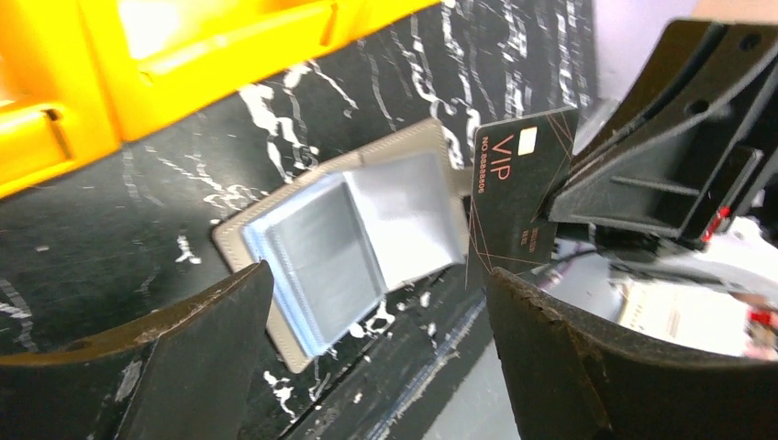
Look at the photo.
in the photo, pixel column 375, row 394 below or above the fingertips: Below.
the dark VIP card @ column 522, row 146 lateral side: Right.
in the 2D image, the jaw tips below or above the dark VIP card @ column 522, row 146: Below.
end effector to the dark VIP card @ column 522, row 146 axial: 4.9 centimetres.
